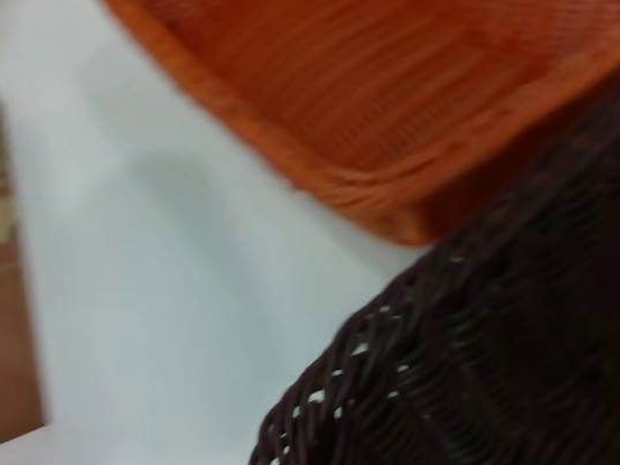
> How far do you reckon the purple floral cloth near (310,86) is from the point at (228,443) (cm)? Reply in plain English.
I don't see a purple floral cloth.
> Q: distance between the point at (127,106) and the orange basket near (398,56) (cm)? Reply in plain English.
That's roughly 16.6 centimetres.
